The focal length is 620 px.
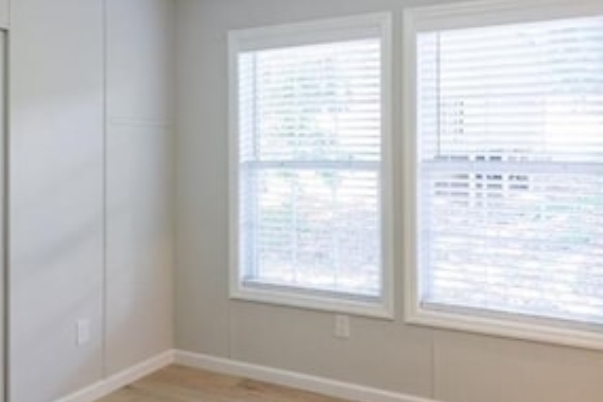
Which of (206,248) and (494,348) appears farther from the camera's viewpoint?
(206,248)

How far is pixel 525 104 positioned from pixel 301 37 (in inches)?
51.9

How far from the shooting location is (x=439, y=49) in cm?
333

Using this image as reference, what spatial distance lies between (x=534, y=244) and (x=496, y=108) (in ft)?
2.29

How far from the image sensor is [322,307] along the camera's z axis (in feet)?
12.4

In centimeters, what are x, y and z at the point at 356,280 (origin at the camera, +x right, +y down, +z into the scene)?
(30, 44, 369)

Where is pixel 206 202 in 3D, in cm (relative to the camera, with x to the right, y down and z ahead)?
(-64, 0, 409)

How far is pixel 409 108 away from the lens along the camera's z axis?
3.40m

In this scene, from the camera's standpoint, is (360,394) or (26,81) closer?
(26,81)

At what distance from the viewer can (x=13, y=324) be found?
10.2ft

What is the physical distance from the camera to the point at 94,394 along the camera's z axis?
11.9ft

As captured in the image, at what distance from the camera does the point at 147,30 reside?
3854 mm

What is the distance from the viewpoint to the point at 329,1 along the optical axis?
3566 mm

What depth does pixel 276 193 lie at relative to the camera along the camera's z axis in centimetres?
390

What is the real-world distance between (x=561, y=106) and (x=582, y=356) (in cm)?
120

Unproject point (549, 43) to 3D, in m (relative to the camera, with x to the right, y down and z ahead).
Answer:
(1.20, -0.78, 3.10)

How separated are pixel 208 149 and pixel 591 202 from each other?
87.6 inches

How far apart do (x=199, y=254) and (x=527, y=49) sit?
2.34m

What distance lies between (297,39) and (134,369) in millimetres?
2280

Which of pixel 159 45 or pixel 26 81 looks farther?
pixel 159 45

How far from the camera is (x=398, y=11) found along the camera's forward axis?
3.38 metres
